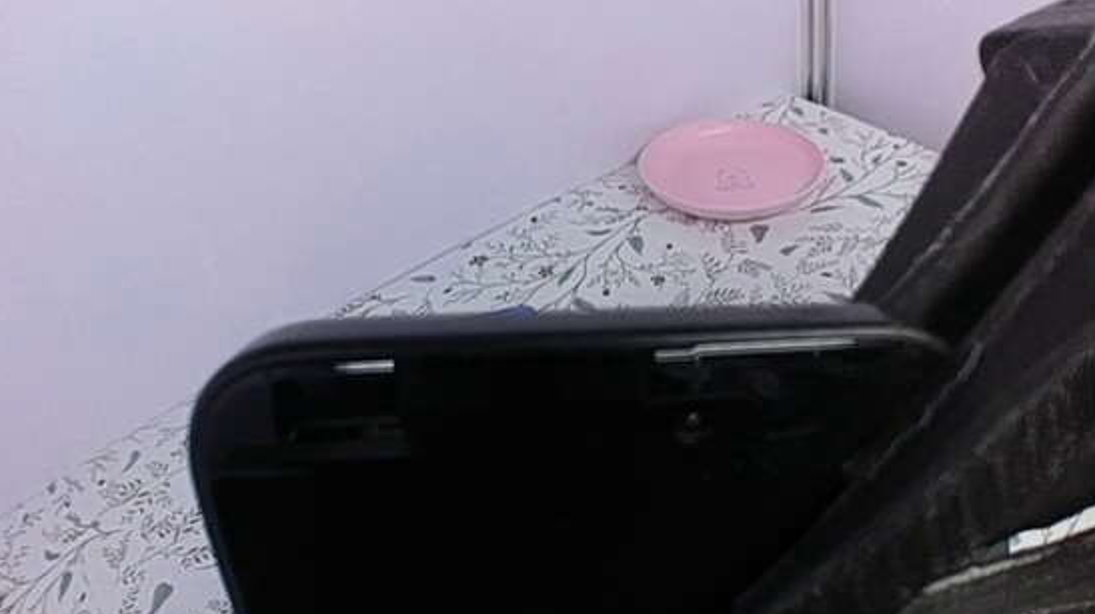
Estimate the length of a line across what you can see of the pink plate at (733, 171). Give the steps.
Real span ≈ 19.5 cm
Opposite edges: (639, 170), (823, 170)
Span in the image = 823 - 639 = 184 px
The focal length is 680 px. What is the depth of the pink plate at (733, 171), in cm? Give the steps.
Depth = focal length * real span / span in the image = 680 * 19.5 / 184 = 72.1 cm
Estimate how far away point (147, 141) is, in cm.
45.0
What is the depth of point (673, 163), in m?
0.722
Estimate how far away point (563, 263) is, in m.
0.640
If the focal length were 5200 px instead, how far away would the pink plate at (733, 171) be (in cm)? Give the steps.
Depth = focal length * real span / span in the image = 5200 * 19.5 / 184 = 551.1 cm
